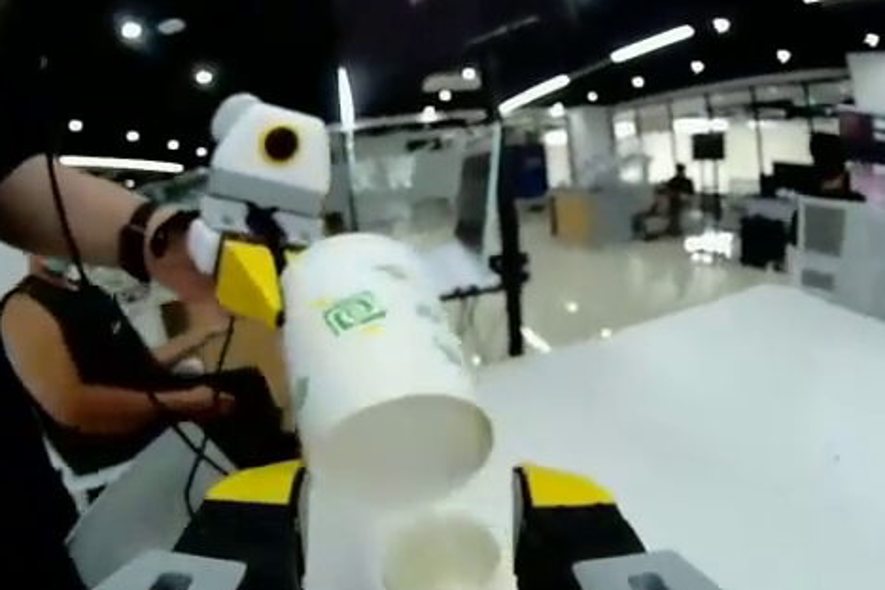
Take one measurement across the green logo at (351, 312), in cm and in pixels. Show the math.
Actual size ≈ 1.7 cm
Opposite edges: (325, 323), (378, 303)
Size in the image = √((378 − 325)² + (323 − 303)²) = 57 px
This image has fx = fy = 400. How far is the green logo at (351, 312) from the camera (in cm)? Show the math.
Distance from the camera = focal length × actual size / size in the image = 400 × 1.7 / 57 = 11.9 cm
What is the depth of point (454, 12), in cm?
53.6
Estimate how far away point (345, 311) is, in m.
0.118
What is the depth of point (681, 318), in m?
0.714
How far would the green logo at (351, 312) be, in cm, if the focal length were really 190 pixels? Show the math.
Distance from the camera = focal length × actual size / size in the image = 190 × 1.7 / 57 = 5.7 cm
